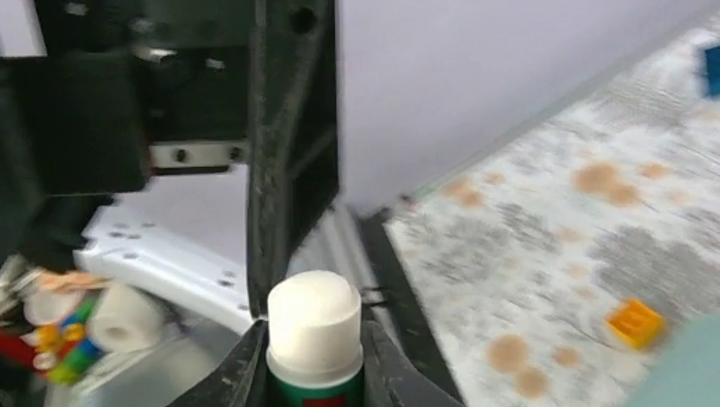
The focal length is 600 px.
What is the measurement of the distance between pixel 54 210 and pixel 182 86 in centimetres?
34.5

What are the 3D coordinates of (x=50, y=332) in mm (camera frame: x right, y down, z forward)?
(-524, 218, 967)

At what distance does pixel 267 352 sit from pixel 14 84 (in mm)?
134

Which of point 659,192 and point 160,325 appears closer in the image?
point 659,192

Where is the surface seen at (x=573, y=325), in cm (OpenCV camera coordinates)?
(19.5, 11.3, 55.7)

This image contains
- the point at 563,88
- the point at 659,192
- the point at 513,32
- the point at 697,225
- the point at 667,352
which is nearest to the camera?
the point at 667,352

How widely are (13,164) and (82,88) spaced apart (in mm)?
33

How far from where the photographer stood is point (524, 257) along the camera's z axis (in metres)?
0.638

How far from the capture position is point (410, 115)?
2.680ft

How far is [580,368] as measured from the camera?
52.6 cm

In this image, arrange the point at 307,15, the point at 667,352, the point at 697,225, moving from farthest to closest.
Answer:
the point at 697,225 → the point at 667,352 → the point at 307,15

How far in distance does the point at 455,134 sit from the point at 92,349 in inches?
25.66

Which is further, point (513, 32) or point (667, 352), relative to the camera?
point (513, 32)

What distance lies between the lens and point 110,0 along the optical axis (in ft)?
0.646

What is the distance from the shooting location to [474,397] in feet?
1.829

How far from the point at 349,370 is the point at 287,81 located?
0.090m

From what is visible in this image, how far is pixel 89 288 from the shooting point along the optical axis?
3.237 ft

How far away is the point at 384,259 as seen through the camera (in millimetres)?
748

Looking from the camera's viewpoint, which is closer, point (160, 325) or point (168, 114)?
point (168, 114)

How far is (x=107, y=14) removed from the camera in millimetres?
198

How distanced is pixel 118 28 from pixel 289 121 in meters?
0.077

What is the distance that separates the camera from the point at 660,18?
2.692ft

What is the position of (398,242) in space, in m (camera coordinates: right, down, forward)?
(0.046, 0.050, 0.753)
